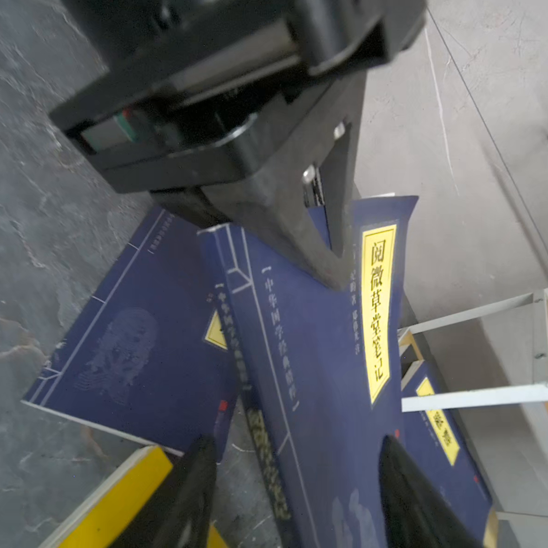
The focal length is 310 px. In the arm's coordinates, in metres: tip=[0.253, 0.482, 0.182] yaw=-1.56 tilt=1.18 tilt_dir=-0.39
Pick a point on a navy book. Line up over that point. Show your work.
Navy book: at (312, 342)
Where the gripper would land: (271, 451)
Offset right in the picture ~ 0.009 m
Offset up in the picture ~ 0.033 m
Picture right, in the arm's axes = (cos(yaw), sin(yaw)) = (cos(-1.56), sin(-1.56)) = (0.011, -1.000)
Picture up, in the arm's axes = (-sin(yaw), cos(yaw)) = (1.000, 0.011)
Move = offset right * picture right + offset up * picture up = 0.009 * (0.011, -1.000) + 0.033 * (1.000, 0.011) = (0.033, -0.009) m
New position = tip + move = (0.253, 0.482) + (0.033, -0.009) = (0.286, 0.473) m
Distance to move = sqrt(0.033**2 + (-0.009)**2) = 0.034 m
Lined up already (within 0.02 m)? 0.034 >= 0.02, so no
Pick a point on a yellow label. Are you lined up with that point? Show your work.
Yellow label: at (377, 254)
Where the gripper would land: (271, 451)
Offset right in the picture ~ 0.046 m
Offset up in the picture ~ 0.082 m
Picture right, in the arm's axes = (cos(yaw), sin(yaw)) = (cos(-1.56), sin(-1.56)) = (0.011, -1.000)
Picture up, in the arm's axes = (-sin(yaw), cos(yaw)) = (1.000, 0.011)
Move = offset right * picture right + offset up * picture up = 0.046 * (0.011, -1.000) + 0.082 * (1.000, 0.011) = (0.083, -0.045) m
New position = tip + move = (0.253, 0.482) + (0.083, -0.045) = (0.336, 0.437) m
Distance to move = sqrt(0.083**2 + (-0.045)**2) = 0.094 m
Lined up (within 0.02 m)? 0.094 >= 0.02, so no
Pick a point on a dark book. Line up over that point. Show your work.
Dark book: at (433, 438)
Where the gripper would land: (271, 451)
Offset right in the picture ~ 0.308 m
Offset up in the picture ~ 0.026 m
Picture right, in the arm's axes = (cos(yaw), sin(yaw)) = (cos(-1.56), sin(-1.56)) = (0.011, -1.000)
Picture up, in the arm's axes = (-sin(yaw), cos(yaw)) = (1.000, 0.011)
Move = offset right * picture right + offset up * picture up = 0.308 * (0.011, -1.000) + 0.026 * (1.000, 0.011) = (0.029, -0.308) m
New position = tip + move = (0.253, 0.482) + (0.029, -0.308) = (0.282, 0.174) m
Distance to move = sqrt(0.029**2 + (-0.308)**2) = 0.309 m
Lined up already (within 0.02 m)? 0.309 >= 0.02, so no
